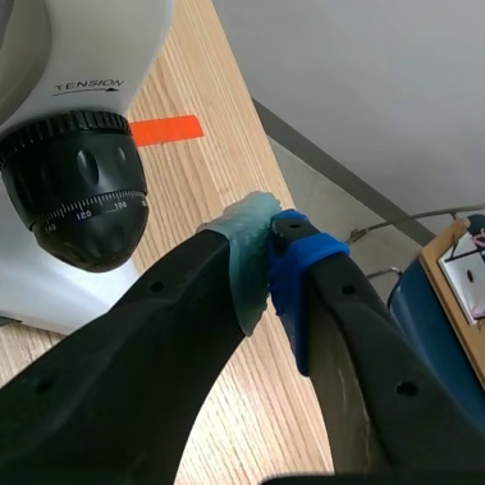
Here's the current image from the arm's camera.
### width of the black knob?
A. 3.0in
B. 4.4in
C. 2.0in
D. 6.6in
C

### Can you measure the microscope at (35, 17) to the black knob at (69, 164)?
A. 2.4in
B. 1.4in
A

